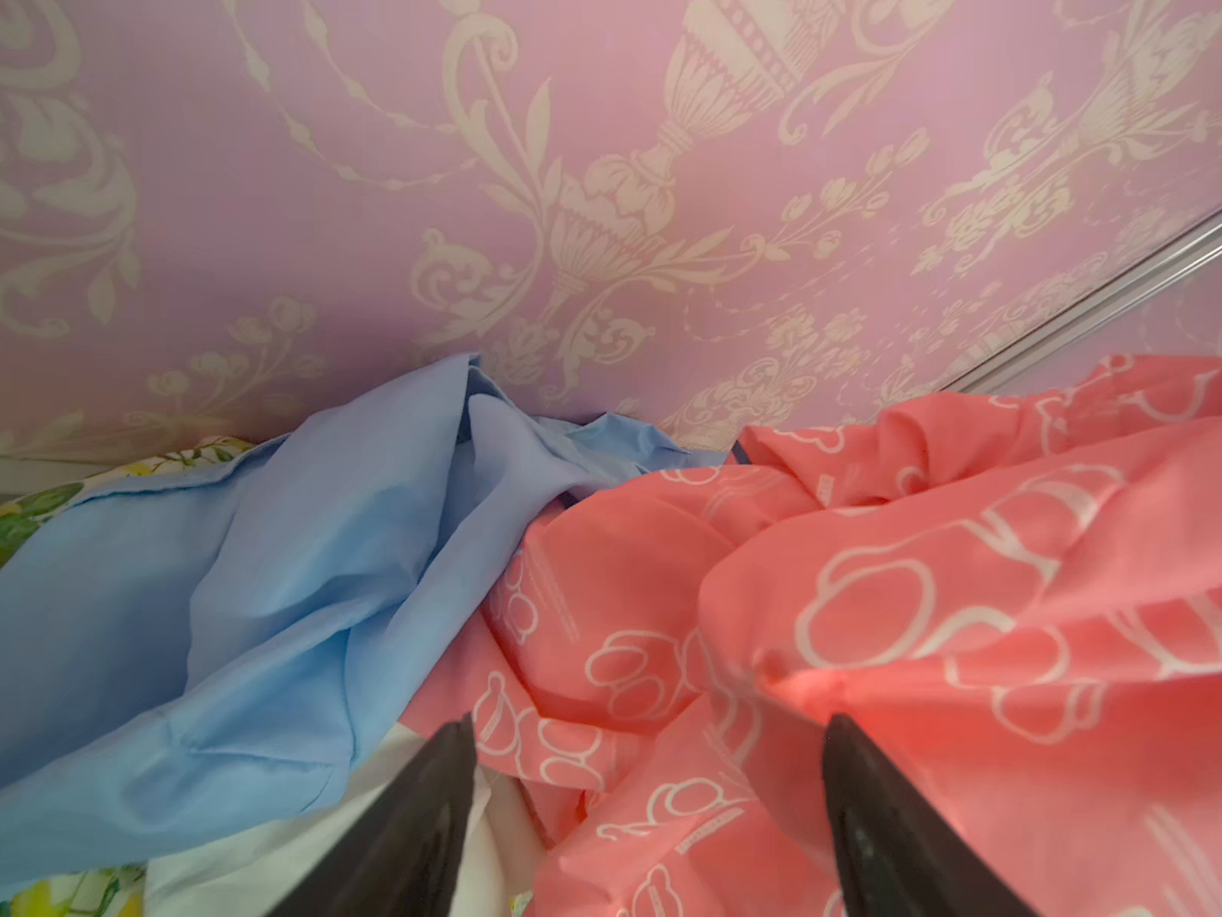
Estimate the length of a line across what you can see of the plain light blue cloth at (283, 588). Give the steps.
Physical size ≈ 16.1 cm
Opposite edges: (236, 460), (351, 768)
Size in pixels = √((351 - 236)² + (768 - 460)²) = 329 px
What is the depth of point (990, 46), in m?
0.296
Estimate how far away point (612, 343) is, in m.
0.394
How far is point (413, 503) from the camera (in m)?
0.247
